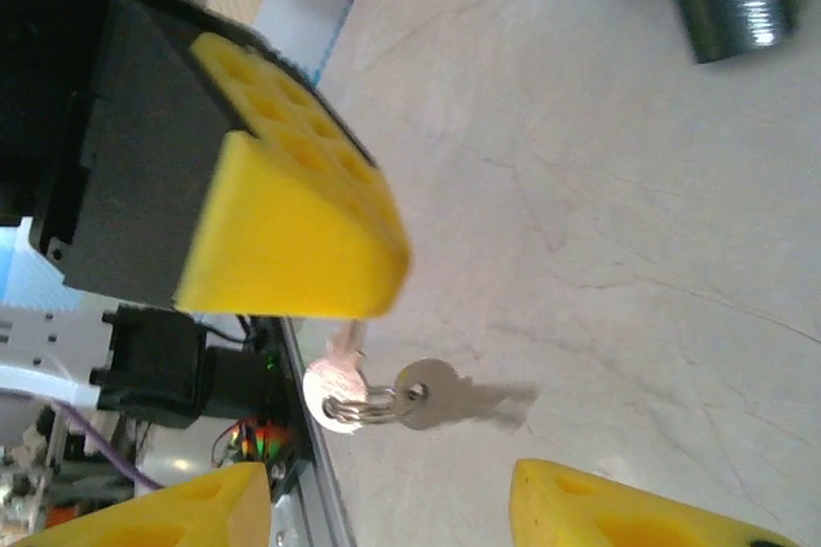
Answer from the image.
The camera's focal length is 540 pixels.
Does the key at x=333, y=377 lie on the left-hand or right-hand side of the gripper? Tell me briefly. Looks like left.
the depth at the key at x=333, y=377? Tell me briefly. Around 114 millimetres.
